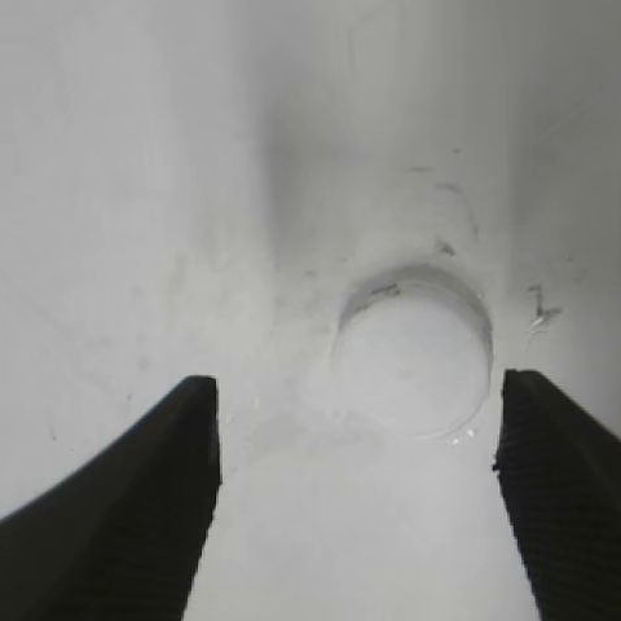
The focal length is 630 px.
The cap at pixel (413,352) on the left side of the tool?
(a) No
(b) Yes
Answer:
a
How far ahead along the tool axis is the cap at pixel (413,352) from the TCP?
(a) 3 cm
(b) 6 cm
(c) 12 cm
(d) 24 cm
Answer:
a
